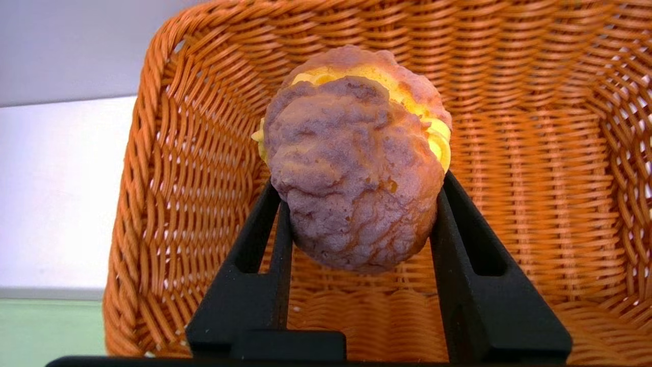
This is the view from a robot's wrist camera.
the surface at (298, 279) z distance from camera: 215 mm
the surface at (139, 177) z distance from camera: 165 mm
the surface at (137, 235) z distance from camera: 160 mm
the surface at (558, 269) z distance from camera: 190 mm
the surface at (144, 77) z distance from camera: 177 mm
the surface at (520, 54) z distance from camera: 179 mm
